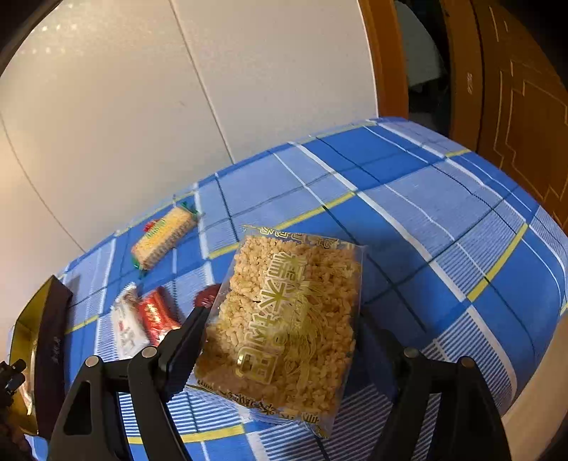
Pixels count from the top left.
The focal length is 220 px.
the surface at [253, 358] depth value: 86 millimetres
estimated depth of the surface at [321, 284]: 108 millimetres
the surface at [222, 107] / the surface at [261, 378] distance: 385 millimetres
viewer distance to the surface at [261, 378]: 81 millimetres
